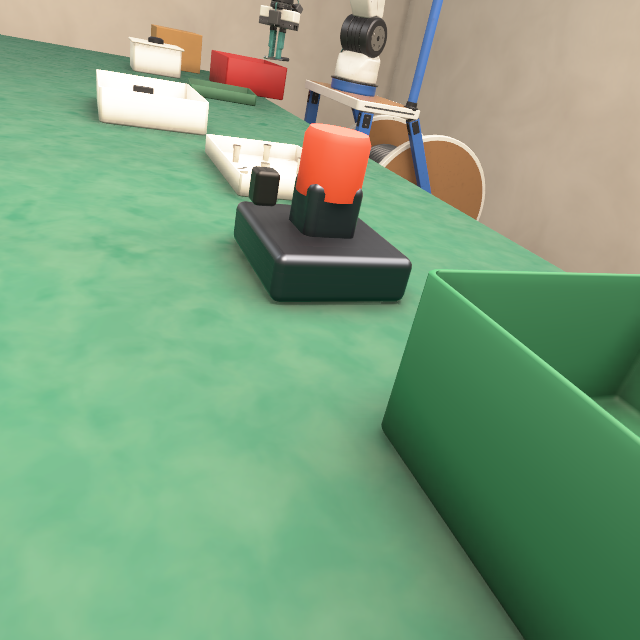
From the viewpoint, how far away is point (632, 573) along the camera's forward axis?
18.9 cm

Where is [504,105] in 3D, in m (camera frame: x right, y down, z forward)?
(0.998, -1.161, 2.786)

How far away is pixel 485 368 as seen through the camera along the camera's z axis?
257 mm

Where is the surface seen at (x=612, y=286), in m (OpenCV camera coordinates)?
(0.210, -0.024, 0.370)

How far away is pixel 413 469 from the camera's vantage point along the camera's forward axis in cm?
31.7

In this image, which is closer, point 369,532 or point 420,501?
point 369,532

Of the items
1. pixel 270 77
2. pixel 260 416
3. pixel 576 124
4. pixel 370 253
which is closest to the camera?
pixel 260 416

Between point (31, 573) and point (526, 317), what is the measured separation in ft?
1.039

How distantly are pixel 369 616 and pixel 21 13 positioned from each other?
3.620 meters

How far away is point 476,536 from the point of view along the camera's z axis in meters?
0.266

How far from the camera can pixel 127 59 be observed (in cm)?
236.5

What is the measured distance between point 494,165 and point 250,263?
2.662m

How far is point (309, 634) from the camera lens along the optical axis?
0.733 feet

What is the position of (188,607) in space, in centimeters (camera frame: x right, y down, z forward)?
(-5.7, 12.5, 22.4)

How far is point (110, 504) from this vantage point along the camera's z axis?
26.2 cm

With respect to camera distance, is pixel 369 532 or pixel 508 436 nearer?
pixel 508 436

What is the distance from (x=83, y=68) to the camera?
1.778 meters

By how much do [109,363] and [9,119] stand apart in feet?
2.660

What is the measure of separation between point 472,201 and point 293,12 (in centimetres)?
101.1

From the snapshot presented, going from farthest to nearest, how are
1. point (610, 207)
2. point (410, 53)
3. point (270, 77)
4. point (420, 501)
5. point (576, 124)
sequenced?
point (410, 53) > point (576, 124) > point (610, 207) > point (270, 77) > point (420, 501)

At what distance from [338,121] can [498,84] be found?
1.318 m

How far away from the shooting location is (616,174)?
2201 millimetres

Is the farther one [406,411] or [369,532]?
[406,411]
